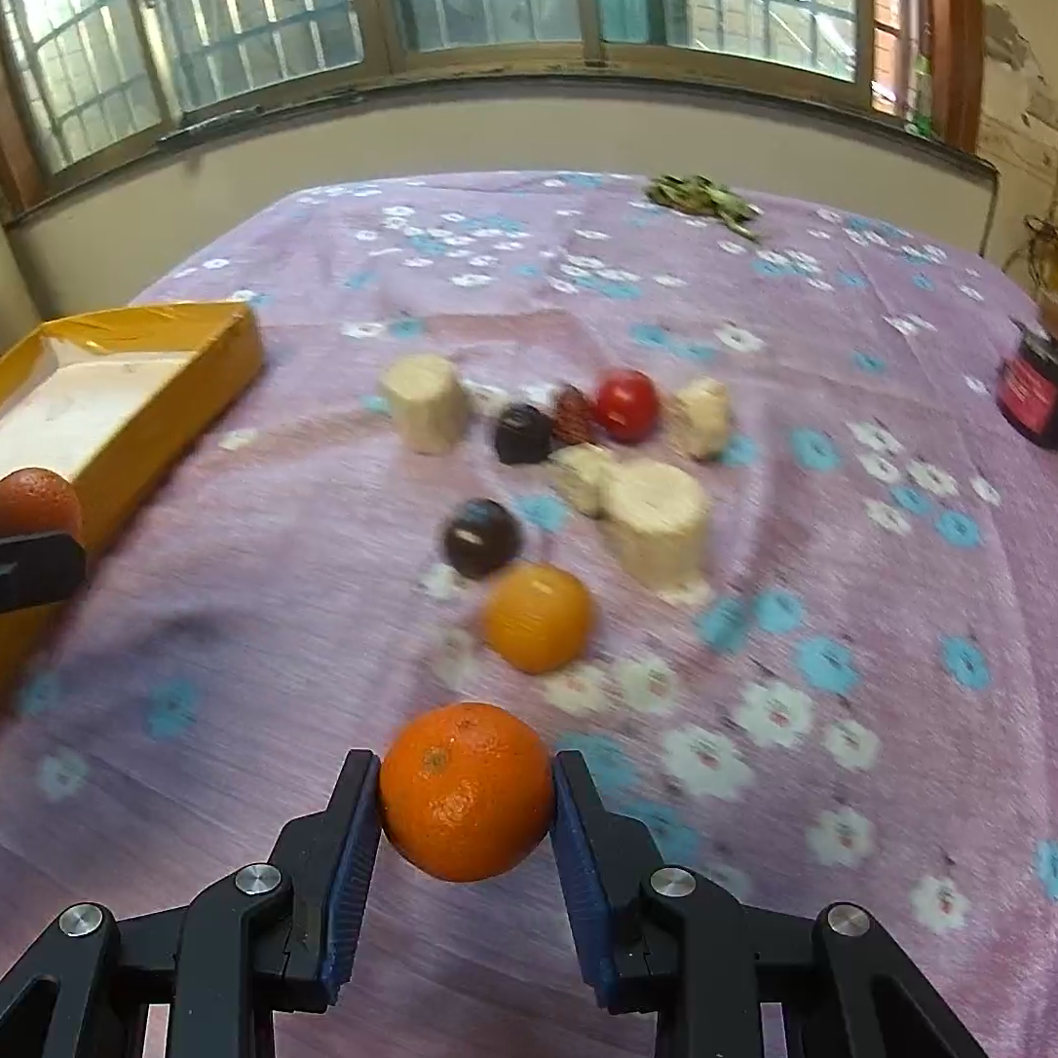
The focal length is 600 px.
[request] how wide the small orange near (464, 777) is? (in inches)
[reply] 1.2 inches
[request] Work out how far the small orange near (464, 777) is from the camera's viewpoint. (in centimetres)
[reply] 10.1 centimetres
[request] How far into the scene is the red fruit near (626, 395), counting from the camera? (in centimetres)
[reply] 22.1 centimetres
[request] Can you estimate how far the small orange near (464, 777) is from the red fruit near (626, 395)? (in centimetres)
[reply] 17.9 centimetres
